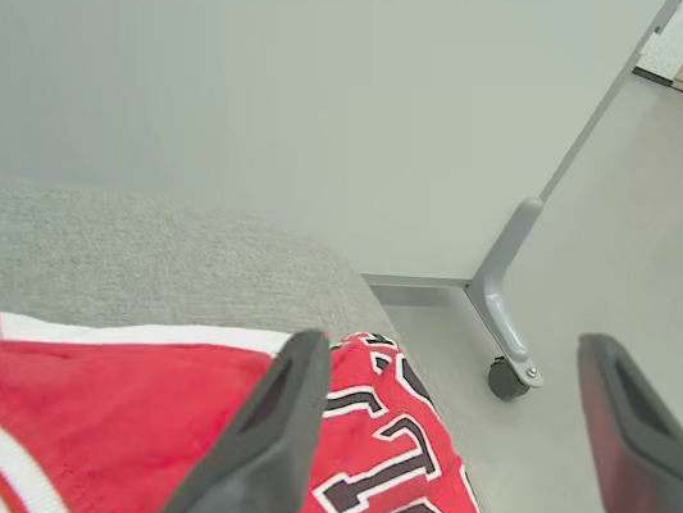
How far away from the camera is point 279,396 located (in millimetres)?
92

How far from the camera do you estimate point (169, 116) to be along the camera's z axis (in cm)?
61.4

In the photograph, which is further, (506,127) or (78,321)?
(506,127)

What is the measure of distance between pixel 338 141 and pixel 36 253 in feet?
1.36

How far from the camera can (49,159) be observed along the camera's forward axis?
60.4cm

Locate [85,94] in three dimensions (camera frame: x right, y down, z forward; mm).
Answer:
(-215, -137, 579)

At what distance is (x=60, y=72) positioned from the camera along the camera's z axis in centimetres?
56.1

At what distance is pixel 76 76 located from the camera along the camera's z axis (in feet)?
1.86

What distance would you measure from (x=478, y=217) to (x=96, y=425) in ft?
2.31

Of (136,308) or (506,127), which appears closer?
(136,308)

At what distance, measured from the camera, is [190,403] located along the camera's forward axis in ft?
0.72

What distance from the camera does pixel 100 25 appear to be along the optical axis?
0.55m

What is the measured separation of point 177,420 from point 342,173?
53.1cm

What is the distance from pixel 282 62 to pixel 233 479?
576 millimetres

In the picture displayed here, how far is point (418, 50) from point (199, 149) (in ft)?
0.79

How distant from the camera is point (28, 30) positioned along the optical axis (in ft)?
1.75

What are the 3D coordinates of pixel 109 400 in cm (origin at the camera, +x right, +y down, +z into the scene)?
(-7.2, 4.6, 20.8)

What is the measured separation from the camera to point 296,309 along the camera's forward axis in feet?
1.18

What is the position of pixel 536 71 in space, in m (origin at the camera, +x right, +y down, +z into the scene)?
(0.224, -0.214, 0.718)

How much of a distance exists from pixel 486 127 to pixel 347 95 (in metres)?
0.19

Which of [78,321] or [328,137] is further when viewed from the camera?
[328,137]
